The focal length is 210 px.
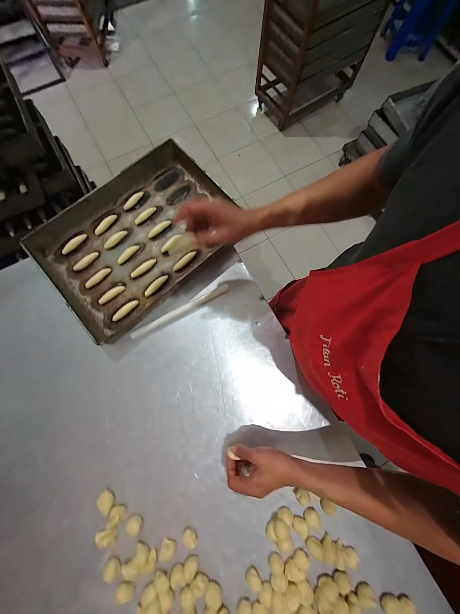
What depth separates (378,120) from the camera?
4.710ft

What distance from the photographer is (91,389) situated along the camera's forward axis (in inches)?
20.98

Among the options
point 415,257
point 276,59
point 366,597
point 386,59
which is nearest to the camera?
point 415,257

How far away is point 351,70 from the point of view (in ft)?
5.404

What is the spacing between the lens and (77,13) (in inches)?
61.17

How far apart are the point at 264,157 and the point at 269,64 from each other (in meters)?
0.522

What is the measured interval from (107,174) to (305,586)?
2.630 metres

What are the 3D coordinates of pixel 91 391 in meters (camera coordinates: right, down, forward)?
(-0.351, 0.216, 0.533)

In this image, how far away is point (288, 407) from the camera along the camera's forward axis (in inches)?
20.57

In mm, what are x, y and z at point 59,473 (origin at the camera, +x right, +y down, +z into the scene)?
(-404, 394, 496)

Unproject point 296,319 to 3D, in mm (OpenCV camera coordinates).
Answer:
(148, 28, 462)

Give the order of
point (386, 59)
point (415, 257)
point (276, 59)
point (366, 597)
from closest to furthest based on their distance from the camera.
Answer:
point (415, 257), point (366, 597), point (276, 59), point (386, 59)

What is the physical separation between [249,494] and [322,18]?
2.371 m

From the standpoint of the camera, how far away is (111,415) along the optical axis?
52.4 cm

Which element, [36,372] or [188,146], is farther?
[188,146]

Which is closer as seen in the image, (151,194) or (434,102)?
(434,102)

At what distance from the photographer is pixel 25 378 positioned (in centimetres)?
51.6

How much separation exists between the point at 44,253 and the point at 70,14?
232.5 centimetres

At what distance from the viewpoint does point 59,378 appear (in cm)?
53.3

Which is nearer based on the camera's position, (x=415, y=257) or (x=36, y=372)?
(x=415, y=257)

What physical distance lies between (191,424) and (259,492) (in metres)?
0.200

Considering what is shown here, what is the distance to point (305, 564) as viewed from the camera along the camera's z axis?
44.3 cm

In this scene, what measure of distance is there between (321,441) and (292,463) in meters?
0.174
